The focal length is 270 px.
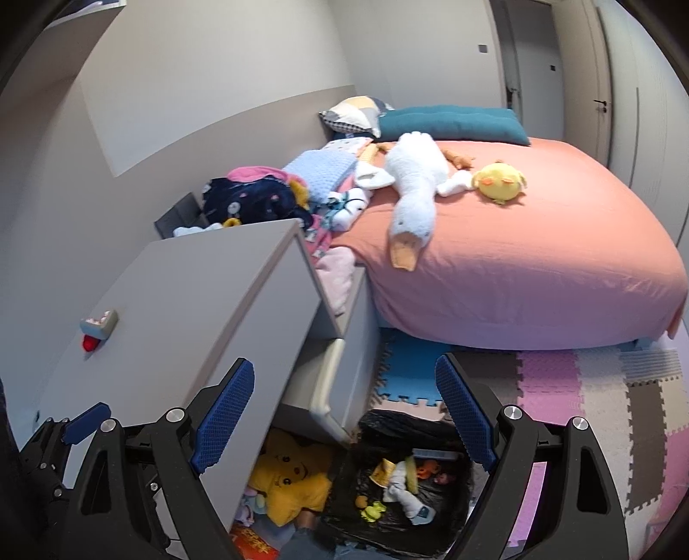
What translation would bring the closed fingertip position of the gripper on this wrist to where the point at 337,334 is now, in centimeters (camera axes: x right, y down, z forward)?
(-1.8, 6.7, 48.5)

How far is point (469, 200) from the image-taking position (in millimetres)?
883

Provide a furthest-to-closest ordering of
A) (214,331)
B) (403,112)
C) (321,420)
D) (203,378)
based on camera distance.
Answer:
(403,112) → (321,420) → (214,331) → (203,378)

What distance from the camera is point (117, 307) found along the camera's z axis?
385mm

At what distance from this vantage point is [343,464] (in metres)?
0.594

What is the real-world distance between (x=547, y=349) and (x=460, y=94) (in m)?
2.534

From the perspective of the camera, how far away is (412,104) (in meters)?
2.176

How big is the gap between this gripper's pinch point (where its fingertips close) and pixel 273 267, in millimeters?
266

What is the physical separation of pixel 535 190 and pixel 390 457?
1.185 meters

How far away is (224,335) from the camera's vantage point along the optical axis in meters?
0.275

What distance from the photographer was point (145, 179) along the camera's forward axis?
1.762 ft

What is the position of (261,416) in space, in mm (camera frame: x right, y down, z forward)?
(-121, 184, 341)

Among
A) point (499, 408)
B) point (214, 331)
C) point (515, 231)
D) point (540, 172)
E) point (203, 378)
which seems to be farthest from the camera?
point (540, 172)

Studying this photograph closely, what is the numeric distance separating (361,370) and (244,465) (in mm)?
553

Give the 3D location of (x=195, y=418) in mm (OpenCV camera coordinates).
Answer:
(-49, 42, 70)

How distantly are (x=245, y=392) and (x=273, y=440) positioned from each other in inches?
32.52

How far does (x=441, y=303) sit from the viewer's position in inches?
31.87

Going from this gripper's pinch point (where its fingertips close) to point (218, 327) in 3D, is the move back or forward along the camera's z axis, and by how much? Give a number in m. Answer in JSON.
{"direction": "forward", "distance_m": 0.149}

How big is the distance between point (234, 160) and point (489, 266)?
0.973 meters

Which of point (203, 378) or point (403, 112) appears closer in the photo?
point (203, 378)

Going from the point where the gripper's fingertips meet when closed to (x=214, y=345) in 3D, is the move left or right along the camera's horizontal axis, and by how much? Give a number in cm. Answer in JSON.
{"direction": "left", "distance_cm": 14.3}

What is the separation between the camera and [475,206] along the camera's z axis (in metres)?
0.846

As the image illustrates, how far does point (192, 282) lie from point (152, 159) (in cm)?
51.8

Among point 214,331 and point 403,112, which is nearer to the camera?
point 214,331

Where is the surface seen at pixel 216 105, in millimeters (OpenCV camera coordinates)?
(-479, -691, 726)

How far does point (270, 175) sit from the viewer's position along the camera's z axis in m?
0.680

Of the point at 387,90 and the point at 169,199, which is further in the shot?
the point at 387,90
